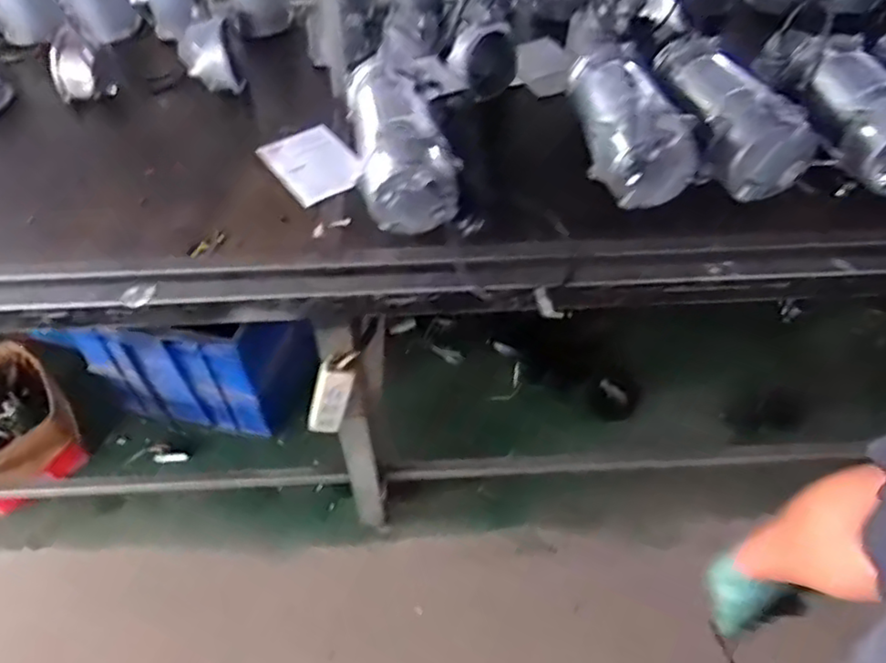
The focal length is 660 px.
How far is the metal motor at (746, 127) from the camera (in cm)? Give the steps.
Opposite edges: (691, 33), (777, 194)
Physical size ≈ 30.6 cm
Size in the image = √((777 - 691)² + (194 - 33)²) = 183 px
Depth = focal length × physical size / size in the image = 660 × 30.6 / 183 = 110.4 cm
